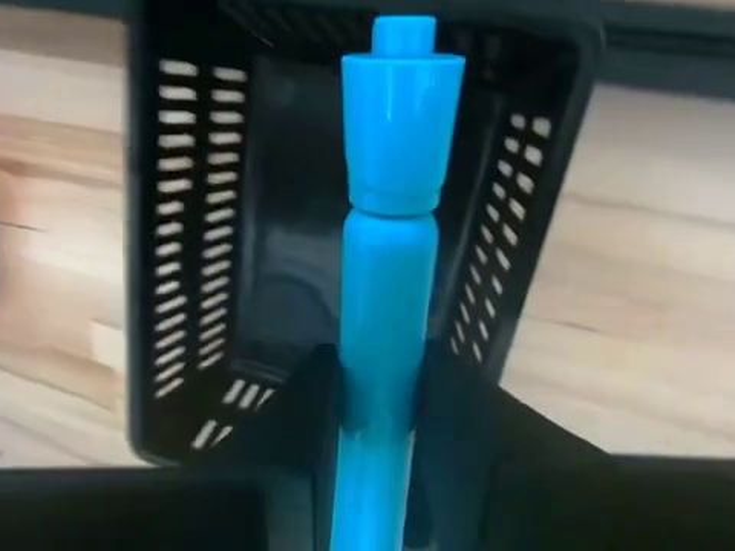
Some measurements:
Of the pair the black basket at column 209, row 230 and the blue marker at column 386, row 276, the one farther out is the black basket.
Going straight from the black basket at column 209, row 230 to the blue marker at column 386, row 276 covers 10.9cm.
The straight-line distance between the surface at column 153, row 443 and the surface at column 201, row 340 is 4.0cm.
